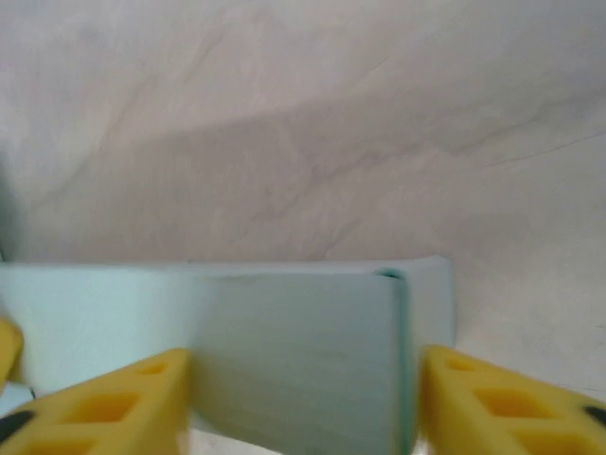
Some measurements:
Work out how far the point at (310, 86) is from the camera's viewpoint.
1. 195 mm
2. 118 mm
1
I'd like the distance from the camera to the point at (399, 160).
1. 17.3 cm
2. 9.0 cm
1
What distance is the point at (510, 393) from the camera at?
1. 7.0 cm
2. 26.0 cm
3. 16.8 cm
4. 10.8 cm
1
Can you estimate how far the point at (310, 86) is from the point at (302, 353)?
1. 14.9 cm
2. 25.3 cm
1
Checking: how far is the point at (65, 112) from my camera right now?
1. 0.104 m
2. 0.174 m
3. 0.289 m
3
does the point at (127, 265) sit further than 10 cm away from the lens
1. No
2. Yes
2
